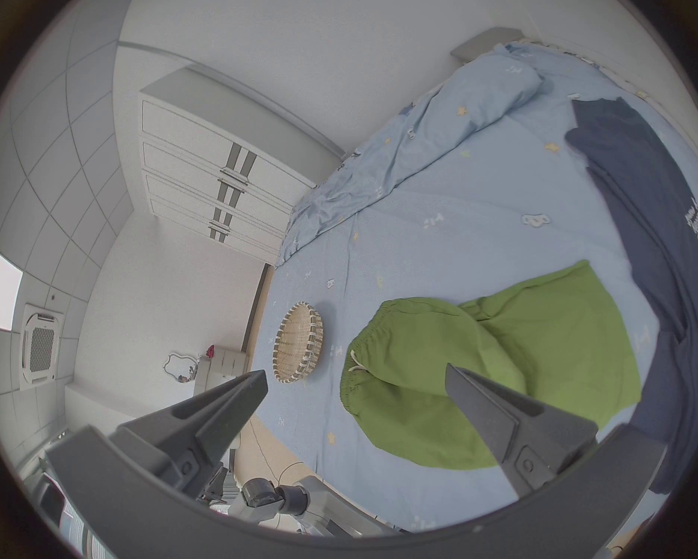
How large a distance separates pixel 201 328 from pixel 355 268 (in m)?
3.286

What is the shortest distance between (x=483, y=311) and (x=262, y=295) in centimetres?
379.6

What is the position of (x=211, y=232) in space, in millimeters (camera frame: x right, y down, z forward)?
(-1619, -541, 1938)

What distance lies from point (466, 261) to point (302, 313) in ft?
1.883

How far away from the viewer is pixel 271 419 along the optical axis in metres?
0.682

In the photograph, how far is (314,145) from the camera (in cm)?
138.9

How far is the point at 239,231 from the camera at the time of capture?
1879 mm

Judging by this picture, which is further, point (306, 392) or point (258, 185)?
point (258, 185)

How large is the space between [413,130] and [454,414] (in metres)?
0.767

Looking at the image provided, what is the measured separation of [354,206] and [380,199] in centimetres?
12.9

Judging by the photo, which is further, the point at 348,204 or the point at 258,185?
the point at 258,185

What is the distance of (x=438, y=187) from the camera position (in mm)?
450

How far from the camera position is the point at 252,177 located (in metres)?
1.239

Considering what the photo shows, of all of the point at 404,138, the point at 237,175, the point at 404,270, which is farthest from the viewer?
the point at 237,175

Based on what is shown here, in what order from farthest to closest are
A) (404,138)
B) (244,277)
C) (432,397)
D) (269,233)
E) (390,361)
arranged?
(244,277) → (269,233) → (404,138) → (390,361) → (432,397)

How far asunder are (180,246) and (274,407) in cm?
325.0

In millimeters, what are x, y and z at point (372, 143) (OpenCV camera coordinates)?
(101, -575, 710)

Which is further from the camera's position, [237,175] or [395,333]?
[237,175]

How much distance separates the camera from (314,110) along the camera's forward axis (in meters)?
1.184

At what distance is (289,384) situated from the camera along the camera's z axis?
2.201 ft

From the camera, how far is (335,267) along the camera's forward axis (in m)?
0.705

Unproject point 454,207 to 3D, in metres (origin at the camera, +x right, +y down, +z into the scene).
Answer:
(0.243, -0.164, 0.393)

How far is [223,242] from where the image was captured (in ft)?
6.864
